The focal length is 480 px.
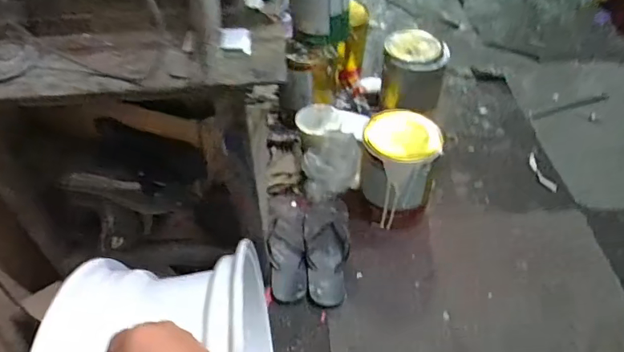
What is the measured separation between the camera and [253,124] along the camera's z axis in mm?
872

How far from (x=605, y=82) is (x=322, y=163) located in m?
0.910

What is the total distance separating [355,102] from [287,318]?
0.752 m

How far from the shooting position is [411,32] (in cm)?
126.7

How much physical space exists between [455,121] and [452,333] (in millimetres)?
624

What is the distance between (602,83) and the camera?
54.65 inches

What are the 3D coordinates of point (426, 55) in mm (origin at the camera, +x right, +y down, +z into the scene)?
(285, -299, 1188)

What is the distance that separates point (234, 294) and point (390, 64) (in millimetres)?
862

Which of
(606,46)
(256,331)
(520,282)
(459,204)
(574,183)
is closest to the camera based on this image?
(256,331)

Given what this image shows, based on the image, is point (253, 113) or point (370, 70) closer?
point (253, 113)

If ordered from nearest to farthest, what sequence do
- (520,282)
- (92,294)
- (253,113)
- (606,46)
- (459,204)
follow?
(92,294)
(253,113)
(520,282)
(459,204)
(606,46)

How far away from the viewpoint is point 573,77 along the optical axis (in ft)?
4.443

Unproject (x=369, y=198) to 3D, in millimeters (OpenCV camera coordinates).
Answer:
(128, 49, 1062)

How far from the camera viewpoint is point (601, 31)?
5.486ft

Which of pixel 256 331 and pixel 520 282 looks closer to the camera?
pixel 256 331

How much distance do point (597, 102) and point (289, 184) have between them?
93.4cm

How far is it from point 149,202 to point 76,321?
0.372 meters

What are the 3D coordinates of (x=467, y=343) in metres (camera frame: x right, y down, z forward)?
(0.289, 0.312, 0.889)

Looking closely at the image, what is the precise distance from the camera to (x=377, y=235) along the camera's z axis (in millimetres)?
1060

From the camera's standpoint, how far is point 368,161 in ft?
3.327

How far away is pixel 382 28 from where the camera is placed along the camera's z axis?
1726 millimetres

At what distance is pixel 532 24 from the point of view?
1.735 metres

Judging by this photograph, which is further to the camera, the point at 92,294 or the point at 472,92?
the point at 472,92
